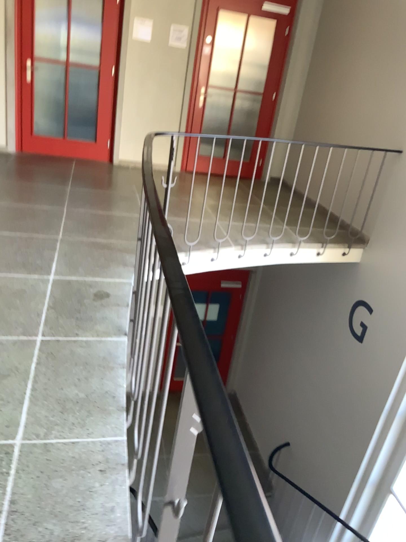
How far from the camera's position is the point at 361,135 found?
450 centimetres

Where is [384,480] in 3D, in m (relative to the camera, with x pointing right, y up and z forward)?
(1.70, -1.98, 4.26)

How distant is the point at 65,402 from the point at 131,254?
1620 mm

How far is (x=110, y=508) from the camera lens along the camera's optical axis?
1.48m

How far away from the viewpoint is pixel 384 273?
4164mm

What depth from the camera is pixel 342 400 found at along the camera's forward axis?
15.4 feet

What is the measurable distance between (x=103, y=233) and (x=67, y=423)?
2.07m

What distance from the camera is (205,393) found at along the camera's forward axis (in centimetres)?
67

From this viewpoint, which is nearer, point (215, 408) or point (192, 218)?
point (215, 408)

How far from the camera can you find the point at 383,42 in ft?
14.1

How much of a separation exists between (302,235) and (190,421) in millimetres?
3553

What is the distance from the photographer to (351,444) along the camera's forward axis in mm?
4539

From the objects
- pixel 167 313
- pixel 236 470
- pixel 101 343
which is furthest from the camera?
pixel 101 343

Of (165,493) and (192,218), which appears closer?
(165,493)

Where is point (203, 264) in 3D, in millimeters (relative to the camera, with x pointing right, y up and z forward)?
(-8, 40, 3793)

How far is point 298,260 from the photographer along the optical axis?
4.23m

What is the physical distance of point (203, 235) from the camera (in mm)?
4039

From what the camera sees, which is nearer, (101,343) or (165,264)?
(165,264)

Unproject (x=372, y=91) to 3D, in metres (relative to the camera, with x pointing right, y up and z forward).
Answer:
(1.64, 1.73, 4.41)

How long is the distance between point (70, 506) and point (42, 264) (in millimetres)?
1820

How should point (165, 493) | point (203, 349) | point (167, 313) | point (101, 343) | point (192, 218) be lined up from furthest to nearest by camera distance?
point (192, 218)
point (101, 343)
point (167, 313)
point (165, 493)
point (203, 349)

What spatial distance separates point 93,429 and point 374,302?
10.7ft

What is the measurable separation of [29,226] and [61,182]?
1.33 meters
